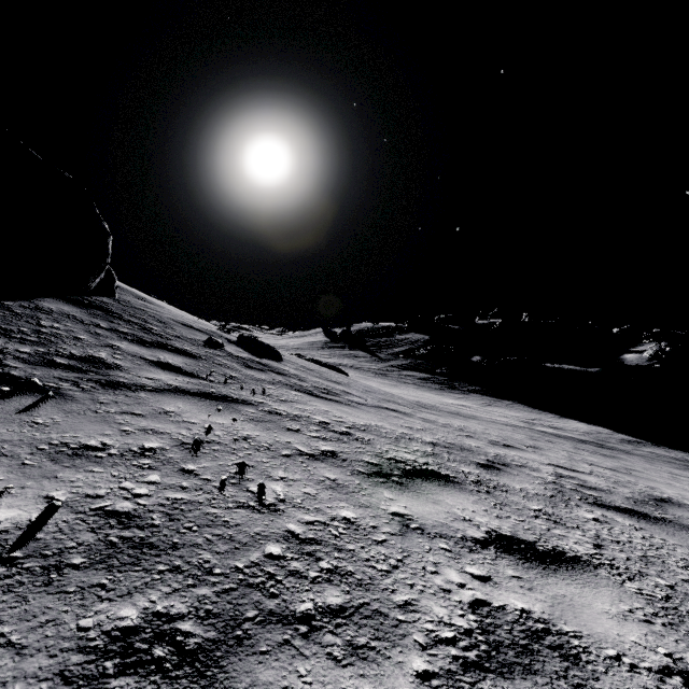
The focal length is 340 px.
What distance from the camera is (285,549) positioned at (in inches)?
56.9

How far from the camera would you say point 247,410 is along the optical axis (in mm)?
3432

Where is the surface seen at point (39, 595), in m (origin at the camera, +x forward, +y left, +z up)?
(0.97, 0.86, -0.71)

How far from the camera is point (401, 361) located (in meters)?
41.9

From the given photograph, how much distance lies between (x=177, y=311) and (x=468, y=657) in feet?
37.7

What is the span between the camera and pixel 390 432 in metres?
4.33

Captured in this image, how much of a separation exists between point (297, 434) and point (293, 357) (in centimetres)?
751

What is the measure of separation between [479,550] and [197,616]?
57.2 inches

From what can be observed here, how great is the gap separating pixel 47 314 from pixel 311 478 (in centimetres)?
468

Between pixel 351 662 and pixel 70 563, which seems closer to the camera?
pixel 351 662

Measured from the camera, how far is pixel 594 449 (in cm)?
1216

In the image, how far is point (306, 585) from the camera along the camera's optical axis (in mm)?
1271

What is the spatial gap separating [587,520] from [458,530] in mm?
1614

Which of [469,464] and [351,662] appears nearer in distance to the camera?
[351,662]

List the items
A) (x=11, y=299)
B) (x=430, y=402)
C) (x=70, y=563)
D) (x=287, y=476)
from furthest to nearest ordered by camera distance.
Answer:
(x=430, y=402)
(x=11, y=299)
(x=287, y=476)
(x=70, y=563)

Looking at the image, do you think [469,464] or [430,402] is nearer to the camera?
[469,464]

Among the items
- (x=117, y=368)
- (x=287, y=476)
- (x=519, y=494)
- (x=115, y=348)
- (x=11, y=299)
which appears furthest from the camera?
(x=11, y=299)

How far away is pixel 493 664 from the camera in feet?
3.66

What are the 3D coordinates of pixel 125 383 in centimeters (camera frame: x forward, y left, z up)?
(324, 206, -37)

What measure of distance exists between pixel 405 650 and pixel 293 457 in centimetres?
151

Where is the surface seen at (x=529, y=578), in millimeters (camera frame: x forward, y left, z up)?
(1680, -900, -1142)

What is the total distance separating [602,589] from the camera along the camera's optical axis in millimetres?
1748

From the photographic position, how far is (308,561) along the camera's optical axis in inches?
55.4
